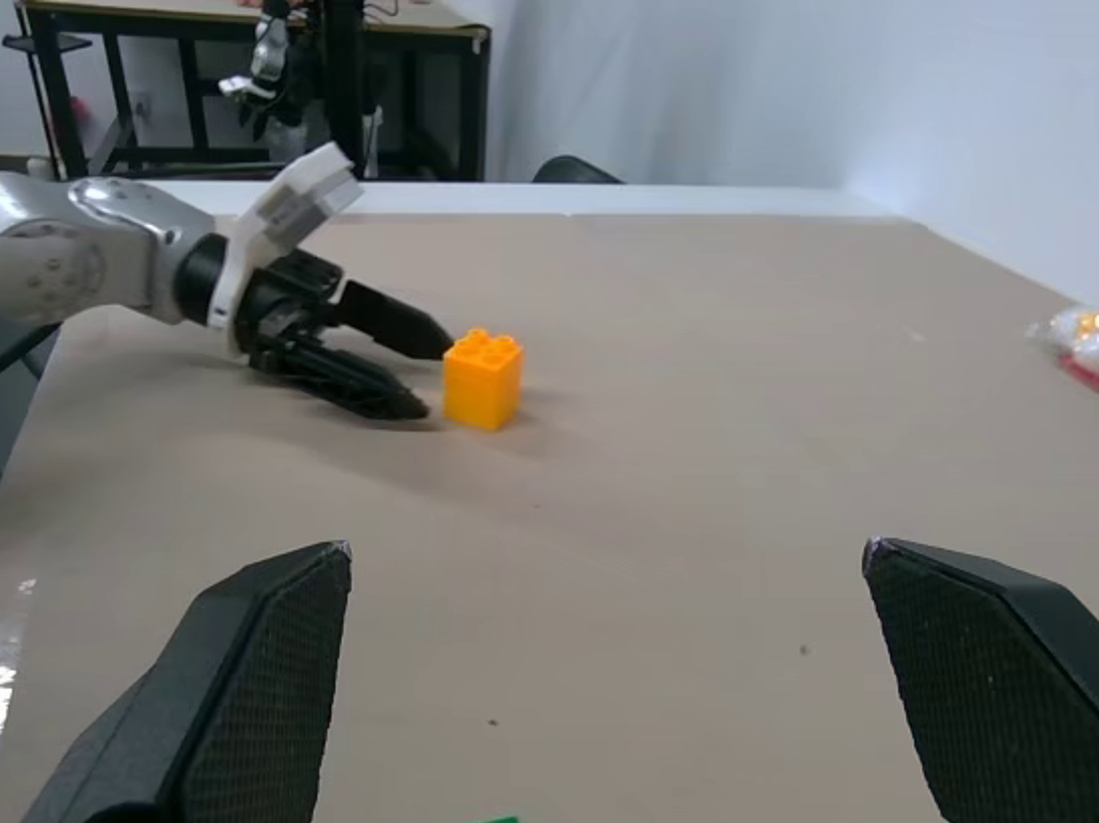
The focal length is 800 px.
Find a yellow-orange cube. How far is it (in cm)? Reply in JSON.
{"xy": [483, 362], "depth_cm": 39.1}
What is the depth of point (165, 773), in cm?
5.9
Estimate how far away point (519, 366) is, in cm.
40.9
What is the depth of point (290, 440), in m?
0.38
